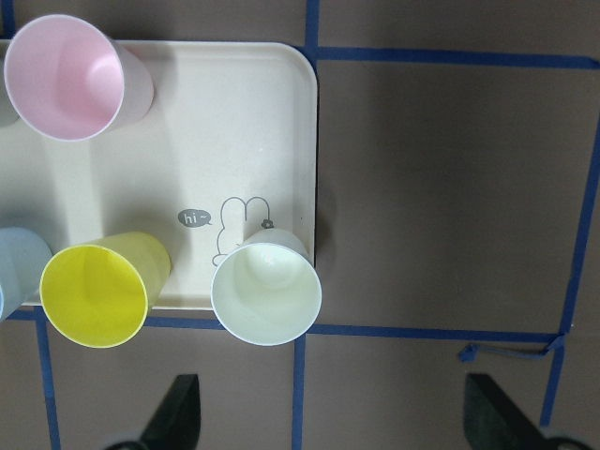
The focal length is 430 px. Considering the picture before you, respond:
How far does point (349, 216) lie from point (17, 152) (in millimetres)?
284

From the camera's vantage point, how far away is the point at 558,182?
1.192ft

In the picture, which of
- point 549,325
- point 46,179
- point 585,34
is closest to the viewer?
point 585,34

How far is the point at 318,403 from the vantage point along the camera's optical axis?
1.376ft

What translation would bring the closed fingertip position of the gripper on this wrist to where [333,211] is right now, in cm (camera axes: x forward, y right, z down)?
(21.3, 1.4, -7.1)

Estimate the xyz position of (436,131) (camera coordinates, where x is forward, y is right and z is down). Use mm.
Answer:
(356, 110, -78)

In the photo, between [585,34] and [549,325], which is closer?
[585,34]

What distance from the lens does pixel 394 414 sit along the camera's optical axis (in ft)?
1.378

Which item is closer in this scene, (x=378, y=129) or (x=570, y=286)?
(x=378, y=129)

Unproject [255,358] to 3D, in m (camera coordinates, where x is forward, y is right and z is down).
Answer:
(0.408, -0.044, 0.124)

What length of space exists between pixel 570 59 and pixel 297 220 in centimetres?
25.1

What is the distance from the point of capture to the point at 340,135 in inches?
14.09

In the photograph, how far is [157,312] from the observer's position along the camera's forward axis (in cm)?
39.9

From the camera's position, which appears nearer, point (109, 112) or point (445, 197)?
point (109, 112)

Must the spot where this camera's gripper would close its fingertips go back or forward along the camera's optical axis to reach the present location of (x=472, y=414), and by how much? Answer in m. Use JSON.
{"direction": "back", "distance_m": 0.021}

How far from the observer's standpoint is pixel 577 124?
0.352 meters

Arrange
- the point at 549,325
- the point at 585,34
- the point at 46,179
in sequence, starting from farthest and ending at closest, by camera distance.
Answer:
the point at 549,325 > the point at 46,179 > the point at 585,34

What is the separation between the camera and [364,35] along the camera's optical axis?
33.9 centimetres

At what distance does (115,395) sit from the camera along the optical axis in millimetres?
419

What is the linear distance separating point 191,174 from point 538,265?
12.24 inches

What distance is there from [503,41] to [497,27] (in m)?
0.012

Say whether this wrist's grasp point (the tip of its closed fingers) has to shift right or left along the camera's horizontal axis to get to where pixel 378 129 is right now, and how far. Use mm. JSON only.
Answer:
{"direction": "right", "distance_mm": 50}

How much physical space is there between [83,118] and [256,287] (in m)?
0.190

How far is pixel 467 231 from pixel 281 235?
0.533 ft

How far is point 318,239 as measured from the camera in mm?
380

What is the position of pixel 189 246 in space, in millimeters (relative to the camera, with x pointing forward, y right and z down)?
(381, -99, 17)

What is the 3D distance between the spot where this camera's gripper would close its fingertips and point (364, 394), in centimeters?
27.9
